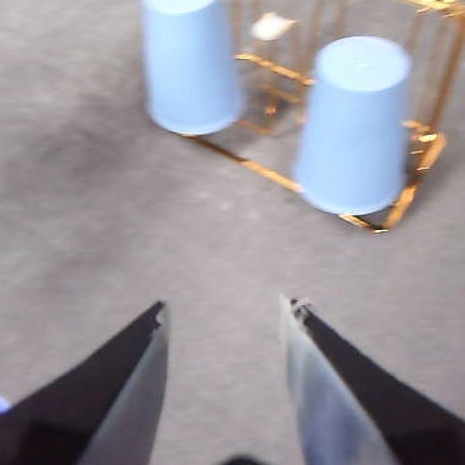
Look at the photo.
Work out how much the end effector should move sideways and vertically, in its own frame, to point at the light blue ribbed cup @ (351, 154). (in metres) 0.078m right and 0.031m down
